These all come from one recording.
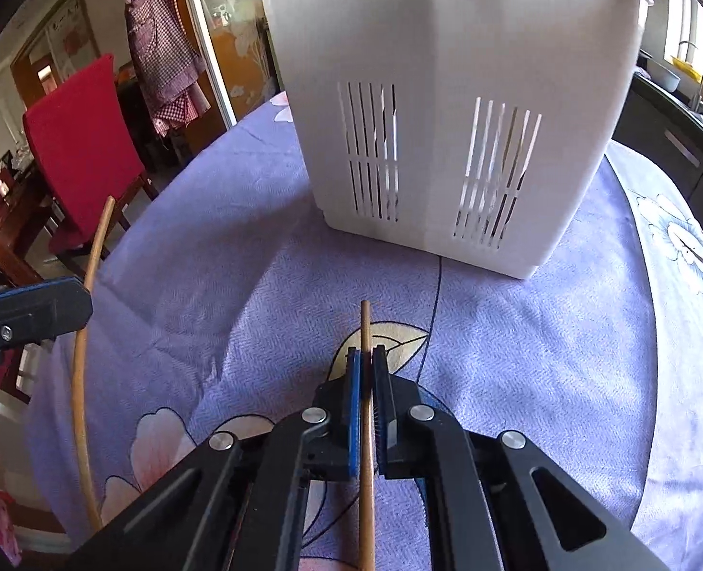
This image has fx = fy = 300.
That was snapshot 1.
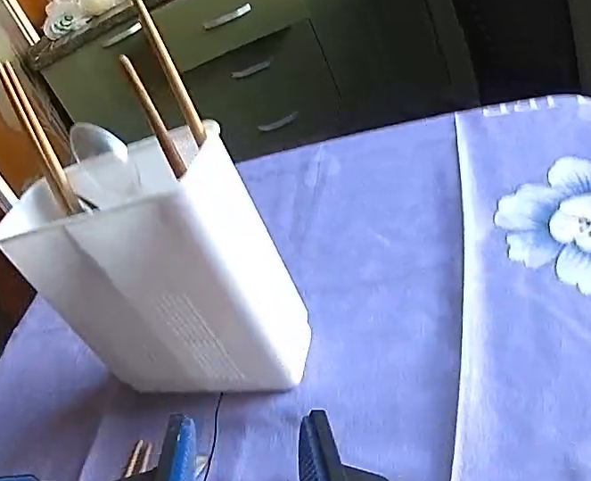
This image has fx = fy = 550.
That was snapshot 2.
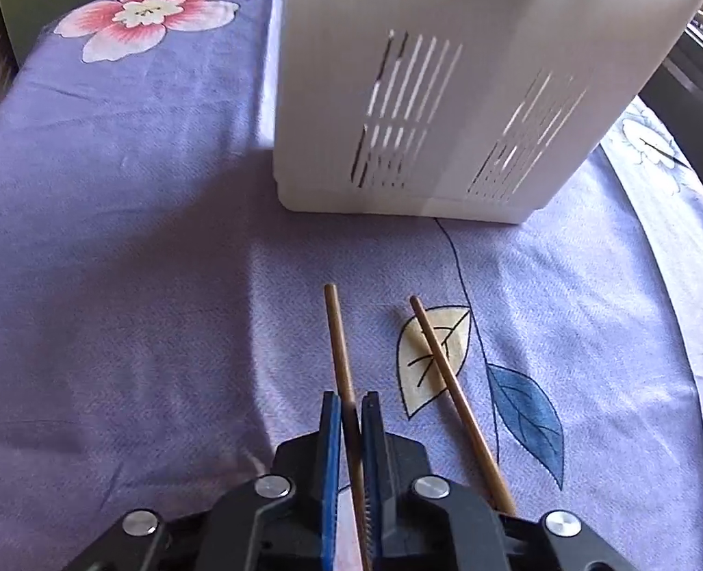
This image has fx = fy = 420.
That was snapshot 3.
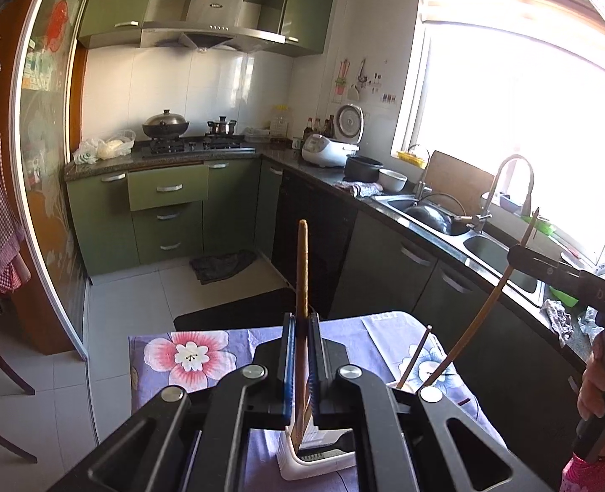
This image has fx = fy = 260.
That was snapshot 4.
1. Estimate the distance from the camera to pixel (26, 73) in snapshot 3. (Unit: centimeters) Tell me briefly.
It's about 21cm away.
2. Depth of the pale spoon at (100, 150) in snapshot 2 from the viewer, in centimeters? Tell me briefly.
That's 30cm.
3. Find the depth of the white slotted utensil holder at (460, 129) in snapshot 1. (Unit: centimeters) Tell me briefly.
Its depth is about 9cm.
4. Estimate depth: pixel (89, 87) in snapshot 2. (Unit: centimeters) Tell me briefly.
170cm or so.
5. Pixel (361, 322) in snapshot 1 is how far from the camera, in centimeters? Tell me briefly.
14cm, roughly.
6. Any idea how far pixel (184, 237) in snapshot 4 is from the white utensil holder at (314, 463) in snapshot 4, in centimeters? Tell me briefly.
Close to 167cm.
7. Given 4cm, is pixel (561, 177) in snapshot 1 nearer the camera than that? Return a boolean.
False
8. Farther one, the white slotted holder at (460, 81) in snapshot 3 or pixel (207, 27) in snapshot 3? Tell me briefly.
Pixel (207, 27) in snapshot 3 is further.
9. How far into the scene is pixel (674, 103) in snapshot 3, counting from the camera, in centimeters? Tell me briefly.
About 52cm.
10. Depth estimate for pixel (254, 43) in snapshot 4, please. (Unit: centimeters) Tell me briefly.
Its depth is about 139cm.
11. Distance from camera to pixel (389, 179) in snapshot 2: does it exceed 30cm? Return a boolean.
True
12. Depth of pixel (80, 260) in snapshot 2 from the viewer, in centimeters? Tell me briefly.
Roughly 27cm.
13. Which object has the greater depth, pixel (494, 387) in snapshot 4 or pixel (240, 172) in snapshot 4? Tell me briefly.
pixel (240, 172) in snapshot 4
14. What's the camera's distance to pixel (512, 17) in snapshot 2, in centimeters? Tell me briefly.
113cm.
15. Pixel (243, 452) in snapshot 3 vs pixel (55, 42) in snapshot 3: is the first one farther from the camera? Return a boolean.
False
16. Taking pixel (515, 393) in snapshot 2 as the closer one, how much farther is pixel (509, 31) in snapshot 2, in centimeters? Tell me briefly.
by 93cm
